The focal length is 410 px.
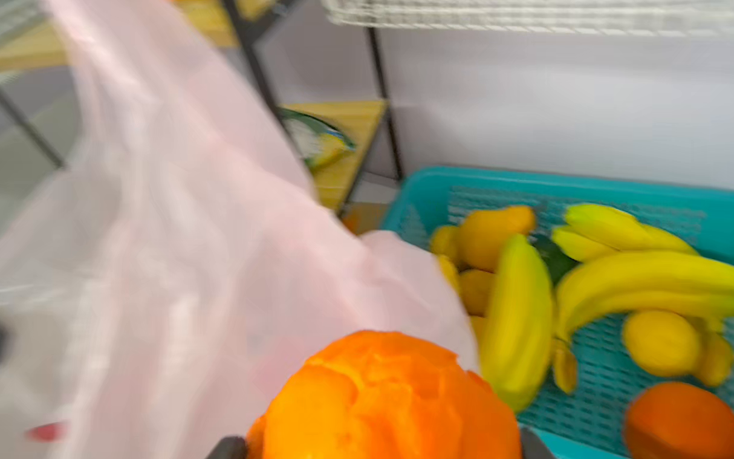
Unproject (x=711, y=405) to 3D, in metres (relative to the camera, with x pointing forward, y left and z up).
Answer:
(0.299, -0.256, -0.122)

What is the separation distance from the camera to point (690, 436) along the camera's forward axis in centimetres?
29.0

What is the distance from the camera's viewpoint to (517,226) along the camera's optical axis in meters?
0.433

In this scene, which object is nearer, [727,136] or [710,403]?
[710,403]

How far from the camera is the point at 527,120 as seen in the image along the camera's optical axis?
18.71 inches

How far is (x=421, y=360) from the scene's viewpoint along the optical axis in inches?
3.39

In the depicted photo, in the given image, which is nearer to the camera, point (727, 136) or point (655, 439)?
point (655, 439)

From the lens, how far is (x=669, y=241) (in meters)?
0.384

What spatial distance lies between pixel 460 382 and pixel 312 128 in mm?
357

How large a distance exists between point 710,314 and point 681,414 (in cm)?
10.0

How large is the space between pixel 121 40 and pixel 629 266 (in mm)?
411

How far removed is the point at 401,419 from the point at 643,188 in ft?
1.397

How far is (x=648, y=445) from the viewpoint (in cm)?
30.6

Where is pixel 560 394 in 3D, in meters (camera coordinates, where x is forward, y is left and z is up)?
(0.390, -0.186, -0.148)

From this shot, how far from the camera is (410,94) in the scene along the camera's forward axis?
55.0 centimetres

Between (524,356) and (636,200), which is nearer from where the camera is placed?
(524,356)

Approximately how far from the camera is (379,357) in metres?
0.086
